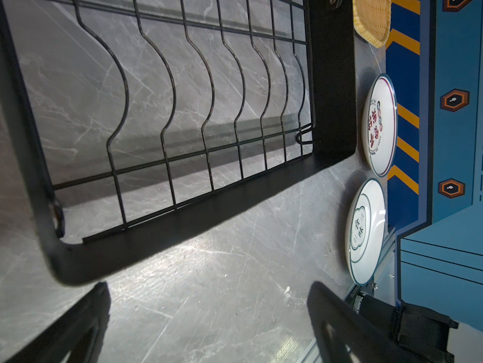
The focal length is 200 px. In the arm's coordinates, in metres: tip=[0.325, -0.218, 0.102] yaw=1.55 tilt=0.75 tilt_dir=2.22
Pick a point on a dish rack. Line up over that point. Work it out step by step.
Dish rack: at (335, 105)
Spot straight below the gripper: (148, 241)
Gap right in the image ≈ 0.203 m
Gap up in the image ≈ 0.126 m
Image right, in the arm's axes = (cos(yaw), sin(yaw)) = (cos(1.55), sin(1.55)) = (0.021, 1.000)
Image up, in the arm's axes = (-sin(yaw), cos(yaw)) = (-1.000, 0.021)
Move = gap right × image right + gap up × image up = 0.203 × (0.021, 1.000) + 0.126 × (-1.000, 0.021) = (-0.122, 0.206) m
Goal = tip + move = (0.325, -0.218) + (-0.122, 0.206) = (0.203, -0.012) m
Length of the move = √((-0.122)² + 0.206²) = 0.239 m
Lined up already (within 0.02 m)? 0.239 ≥ 0.02, so no
